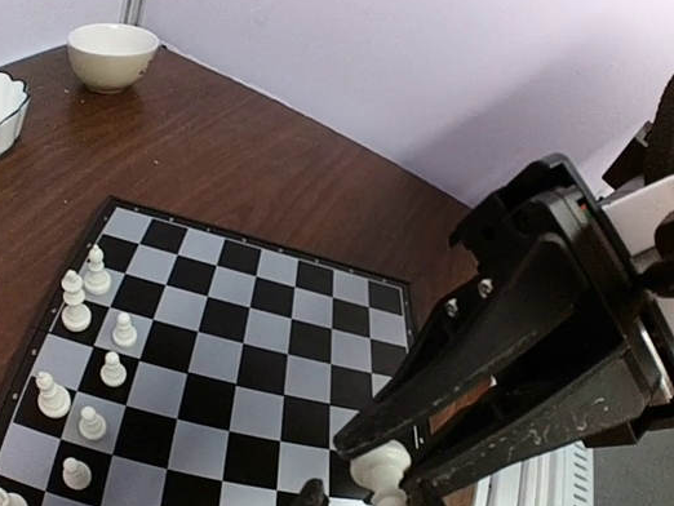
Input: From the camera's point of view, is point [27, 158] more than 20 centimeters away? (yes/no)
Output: Yes.
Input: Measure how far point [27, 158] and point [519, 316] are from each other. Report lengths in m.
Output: 0.440 meters.
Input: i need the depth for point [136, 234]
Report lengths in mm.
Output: 315 millimeters.
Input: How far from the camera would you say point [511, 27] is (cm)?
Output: 48.8 centimeters.
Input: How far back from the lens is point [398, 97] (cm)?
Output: 59.9 centimeters.
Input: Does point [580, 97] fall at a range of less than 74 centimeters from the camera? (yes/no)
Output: Yes.
